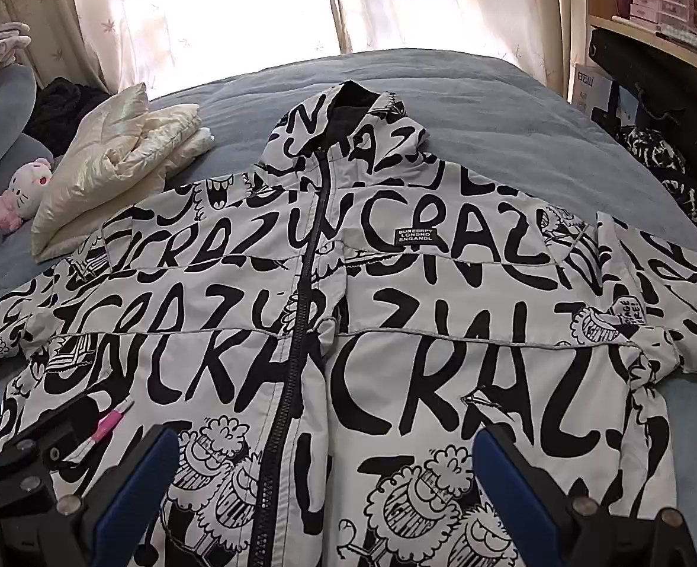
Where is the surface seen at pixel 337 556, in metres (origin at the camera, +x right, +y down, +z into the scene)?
(-0.004, 0.141, 0.150)

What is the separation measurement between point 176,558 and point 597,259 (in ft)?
1.502

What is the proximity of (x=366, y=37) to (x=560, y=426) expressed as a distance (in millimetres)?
1357

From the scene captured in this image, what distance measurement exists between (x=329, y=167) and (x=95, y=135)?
398mm

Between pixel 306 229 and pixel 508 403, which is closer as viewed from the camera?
pixel 508 403

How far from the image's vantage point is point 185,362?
0.279 m

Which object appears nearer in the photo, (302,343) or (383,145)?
(302,343)

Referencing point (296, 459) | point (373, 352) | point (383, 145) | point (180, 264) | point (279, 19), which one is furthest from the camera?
point (279, 19)

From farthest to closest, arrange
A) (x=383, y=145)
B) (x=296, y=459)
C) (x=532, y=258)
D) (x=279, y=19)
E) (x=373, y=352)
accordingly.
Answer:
1. (x=279, y=19)
2. (x=383, y=145)
3. (x=532, y=258)
4. (x=373, y=352)
5. (x=296, y=459)

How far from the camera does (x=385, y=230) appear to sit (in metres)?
0.394

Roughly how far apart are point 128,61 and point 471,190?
1.454 metres

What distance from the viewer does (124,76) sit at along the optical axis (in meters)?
1.115

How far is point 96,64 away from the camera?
1.022m

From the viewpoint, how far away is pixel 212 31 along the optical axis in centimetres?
104.7

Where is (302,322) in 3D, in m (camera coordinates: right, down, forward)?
(-0.039, 0.033, 0.306)

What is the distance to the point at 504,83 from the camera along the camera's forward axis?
76.8cm

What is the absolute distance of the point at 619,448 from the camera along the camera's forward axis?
164 millimetres

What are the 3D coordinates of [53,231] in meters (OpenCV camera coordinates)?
(-0.479, -0.102, 0.446)

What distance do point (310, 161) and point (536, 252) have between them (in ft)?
1.058

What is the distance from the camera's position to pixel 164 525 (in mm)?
161

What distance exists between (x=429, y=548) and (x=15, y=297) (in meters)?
0.628

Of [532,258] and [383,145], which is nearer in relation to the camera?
[532,258]

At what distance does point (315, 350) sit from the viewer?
26.3cm
